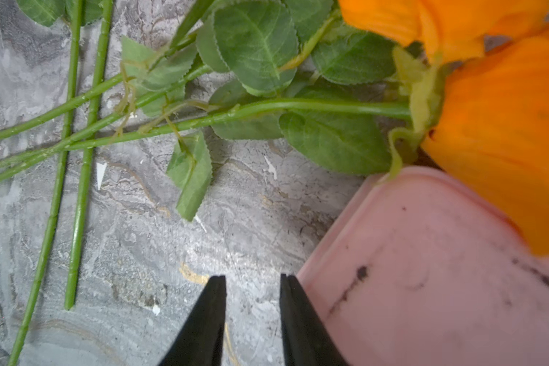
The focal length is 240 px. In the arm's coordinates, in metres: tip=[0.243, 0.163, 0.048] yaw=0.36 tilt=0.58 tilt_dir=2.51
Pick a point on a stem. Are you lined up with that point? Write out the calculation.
Stem: at (86, 168)
Going straight down, the gripper lands at: (281, 249)
Gap right in the image ≈ -0.140 m
Gap up in the image ≈ 0.038 m
Image right, in the arm's axes = (cos(yaw), sin(yaw)) = (cos(0.36), sin(0.36)) = (0.936, 0.352)
Image up, in the arm's axes = (-sin(yaw), cos(yaw)) = (-0.352, 0.936)
Move = gap right × image right + gap up × image up = -0.140 × (0.936, 0.352) + 0.038 × (-0.352, 0.936) = (-0.144, -0.014) m
Target = tip + move = (0.243, 0.163) + (-0.144, -0.014) = (0.099, 0.149) m
Length of the move = √((-0.144)² + (-0.014)²) = 0.145 m
Lined up (within 0.02 m)? 0.145 ≥ 0.02, so no
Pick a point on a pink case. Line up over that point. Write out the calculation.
Pink case: at (429, 289)
Going straight down, the gripper lands at: (281, 249)
Gap right in the image ≈ 0.061 m
Gap up in the image ≈ 0.006 m, ignoring height (the point only appears below the landing spot because of the viewpoint)
Image right, in the arm's axes = (cos(yaw), sin(yaw)) = (cos(0.36), sin(0.36)) = (0.936, 0.352)
Image up, in the arm's axes = (-sin(yaw), cos(yaw)) = (-0.352, 0.936)
Move = gap right × image right + gap up × image up = 0.061 × (0.936, 0.352) + 0.006 × (-0.352, 0.936) = (0.055, 0.027) m
Target = tip + move = (0.243, 0.163) + (0.055, 0.027) = (0.298, 0.190) m
Length of the move = √(0.055² + 0.027²) = 0.061 m
Already lined up (within 0.02 m)? 0.061 ≥ 0.02, so no
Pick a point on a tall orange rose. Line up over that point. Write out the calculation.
Tall orange rose: at (523, 136)
Going straight down, the gripper lands at: (281, 249)
Gap right in the image ≈ 0.074 m
Gap up in the image ≈ 0.054 m
Image right, in the arm's axes = (cos(yaw), sin(yaw)) = (cos(0.36), sin(0.36)) = (0.936, 0.352)
Image up, in the arm's axes = (-sin(yaw), cos(yaw)) = (-0.352, 0.936)
Move = gap right × image right + gap up × image up = 0.074 × (0.936, 0.352) + 0.054 × (-0.352, 0.936) = (0.050, 0.077) m
Target = tip + move = (0.243, 0.163) + (0.050, 0.077) = (0.293, 0.240) m
Length of the move = √(0.050² + 0.077²) = 0.092 m
Already lined up (within 0.02 m)? 0.092 ≥ 0.02, so no
